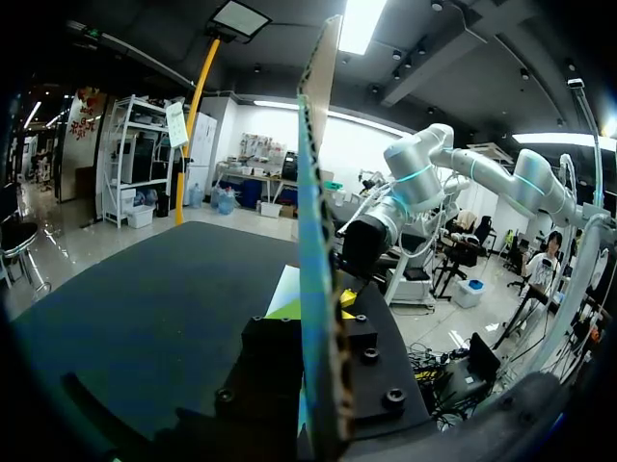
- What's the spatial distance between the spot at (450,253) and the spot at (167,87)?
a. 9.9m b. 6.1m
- b
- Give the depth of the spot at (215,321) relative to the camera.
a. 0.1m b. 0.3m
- b
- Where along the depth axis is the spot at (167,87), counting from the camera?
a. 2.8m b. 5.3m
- a
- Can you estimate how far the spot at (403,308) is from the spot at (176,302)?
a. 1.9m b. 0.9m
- a
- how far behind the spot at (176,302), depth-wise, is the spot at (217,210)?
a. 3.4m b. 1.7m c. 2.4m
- a
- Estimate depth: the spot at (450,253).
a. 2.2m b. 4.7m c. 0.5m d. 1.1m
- a
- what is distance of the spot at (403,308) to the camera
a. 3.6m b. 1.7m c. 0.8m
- b
